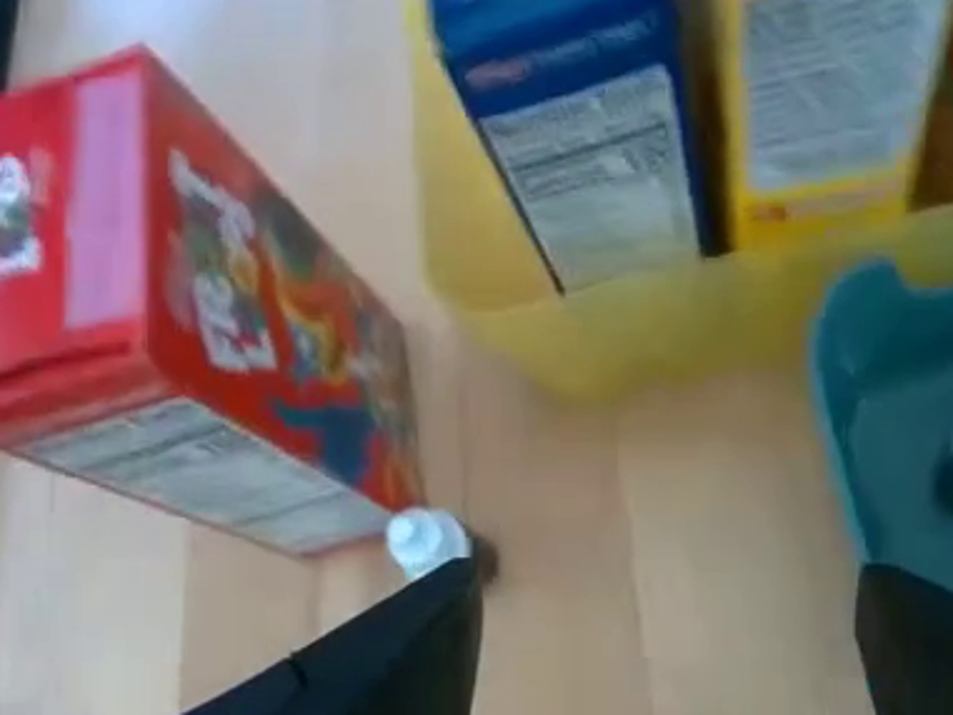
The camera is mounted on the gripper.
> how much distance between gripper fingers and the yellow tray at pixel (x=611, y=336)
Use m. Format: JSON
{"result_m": 0.110}
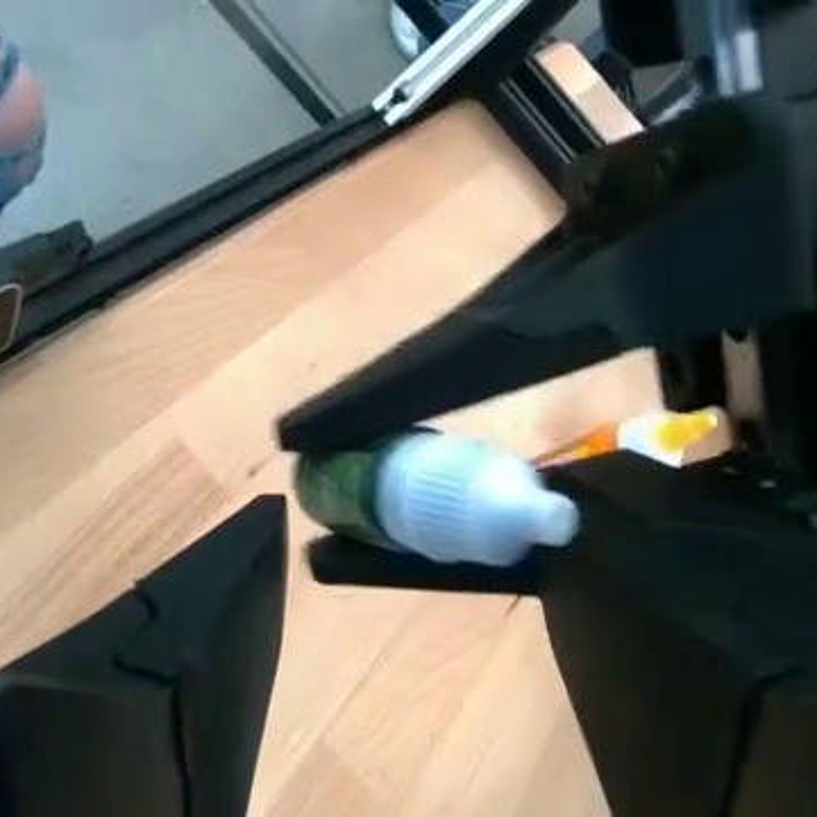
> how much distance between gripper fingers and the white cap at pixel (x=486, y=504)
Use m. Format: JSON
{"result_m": 0.018}
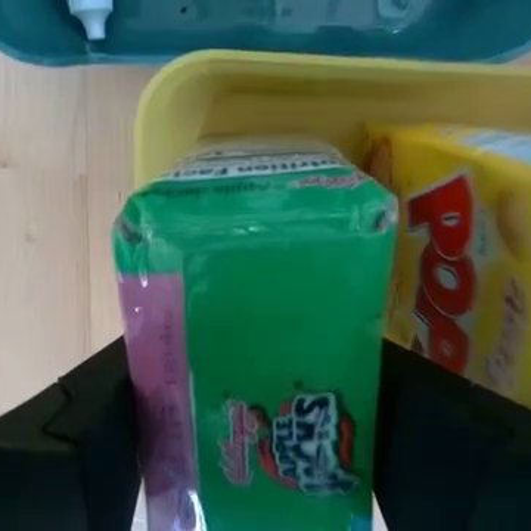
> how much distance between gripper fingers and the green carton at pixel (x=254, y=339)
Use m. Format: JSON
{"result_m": 0.039}
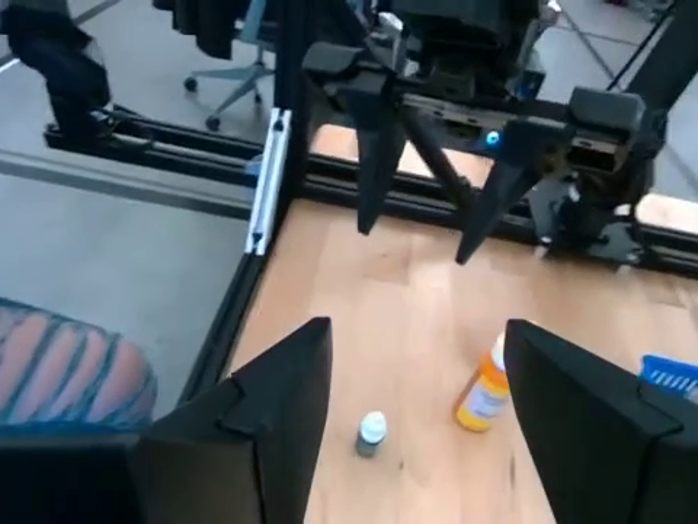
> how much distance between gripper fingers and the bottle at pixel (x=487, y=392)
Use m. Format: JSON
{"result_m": 0.260}
